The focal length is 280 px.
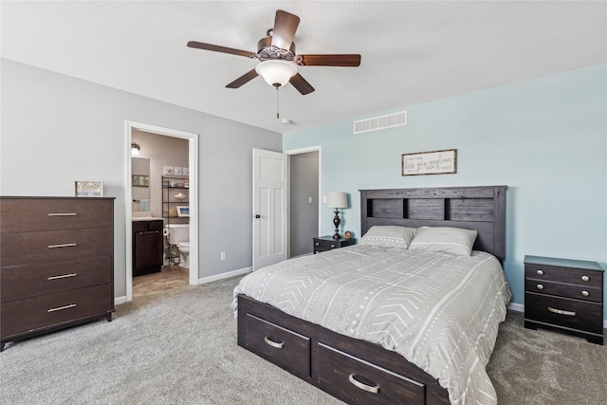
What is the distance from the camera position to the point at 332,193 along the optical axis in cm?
434

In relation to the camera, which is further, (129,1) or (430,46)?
(430,46)

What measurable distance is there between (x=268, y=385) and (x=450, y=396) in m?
1.12

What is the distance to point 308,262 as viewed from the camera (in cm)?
248

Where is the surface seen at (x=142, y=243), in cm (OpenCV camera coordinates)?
(-261, 66, 461)

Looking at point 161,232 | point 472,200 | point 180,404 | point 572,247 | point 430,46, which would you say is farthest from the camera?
point 161,232

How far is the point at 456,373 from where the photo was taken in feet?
4.30

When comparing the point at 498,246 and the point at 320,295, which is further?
the point at 498,246

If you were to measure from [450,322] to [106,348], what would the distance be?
8.61 ft

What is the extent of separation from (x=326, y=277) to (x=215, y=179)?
2878 mm

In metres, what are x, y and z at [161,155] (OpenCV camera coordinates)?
(-2.73, -0.91, 5.46)

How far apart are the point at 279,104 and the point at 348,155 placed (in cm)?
136

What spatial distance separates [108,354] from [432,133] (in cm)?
409

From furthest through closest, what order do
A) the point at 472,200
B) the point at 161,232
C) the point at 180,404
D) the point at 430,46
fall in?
the point at 161,232
the point at 472,200
the point at 430,46
the point at 180,404

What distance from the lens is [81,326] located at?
108 inches

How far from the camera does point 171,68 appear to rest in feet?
9.11

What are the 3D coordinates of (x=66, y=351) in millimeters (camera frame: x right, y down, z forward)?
(-1931, 1215, 2314)

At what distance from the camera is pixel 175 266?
5.40 m

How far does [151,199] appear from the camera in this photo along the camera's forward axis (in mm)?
5309

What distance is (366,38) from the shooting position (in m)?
2.25

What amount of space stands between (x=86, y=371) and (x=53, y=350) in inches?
22.2

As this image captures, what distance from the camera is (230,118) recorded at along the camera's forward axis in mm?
4422

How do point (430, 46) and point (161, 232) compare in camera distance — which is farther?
point (161, 232)
